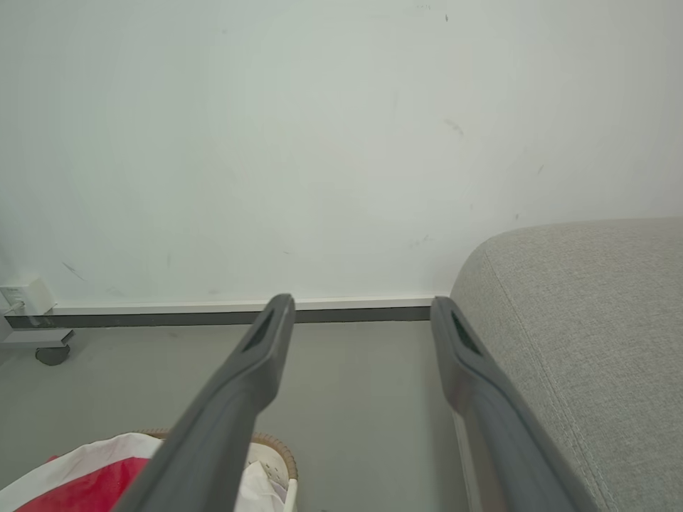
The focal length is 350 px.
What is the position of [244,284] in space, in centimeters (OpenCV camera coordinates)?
(-22.9, 6.6, 82.7)

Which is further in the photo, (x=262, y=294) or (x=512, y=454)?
(x=262, y=294)

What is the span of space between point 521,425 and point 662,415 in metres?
0.22

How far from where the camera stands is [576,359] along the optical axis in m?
0.24

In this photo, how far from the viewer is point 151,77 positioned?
0.64 meters

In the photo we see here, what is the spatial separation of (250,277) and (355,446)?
440 millimetres

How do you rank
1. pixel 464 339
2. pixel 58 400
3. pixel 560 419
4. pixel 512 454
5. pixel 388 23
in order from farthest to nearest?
1. pixel 58 400
2. pixel 388 23
3. pixel 560 419
4. pixel 464 339
5. pixel 512 454

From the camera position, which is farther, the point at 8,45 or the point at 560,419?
the point at 8,45

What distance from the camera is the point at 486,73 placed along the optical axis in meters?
0.57

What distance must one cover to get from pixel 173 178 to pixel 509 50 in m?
0.65

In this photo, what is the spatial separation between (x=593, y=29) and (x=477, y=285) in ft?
1.51

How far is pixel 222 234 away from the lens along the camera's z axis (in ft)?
2.53

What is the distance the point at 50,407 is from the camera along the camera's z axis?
0.71 m

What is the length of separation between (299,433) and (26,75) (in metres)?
0.82

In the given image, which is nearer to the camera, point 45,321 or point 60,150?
point 60,150

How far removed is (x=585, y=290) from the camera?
0.975 ft

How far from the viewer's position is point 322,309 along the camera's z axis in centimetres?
82.3

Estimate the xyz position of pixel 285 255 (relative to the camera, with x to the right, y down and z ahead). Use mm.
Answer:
(-124, -1, 776)

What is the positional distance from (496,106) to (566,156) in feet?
0.54

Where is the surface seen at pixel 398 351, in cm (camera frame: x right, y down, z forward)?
(12.3, 20.8, 73.8)

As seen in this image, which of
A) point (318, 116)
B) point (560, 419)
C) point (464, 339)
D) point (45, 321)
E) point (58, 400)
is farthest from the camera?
point (45, 321)

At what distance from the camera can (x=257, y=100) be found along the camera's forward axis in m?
0.64

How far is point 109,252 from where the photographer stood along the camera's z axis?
82.9 cm
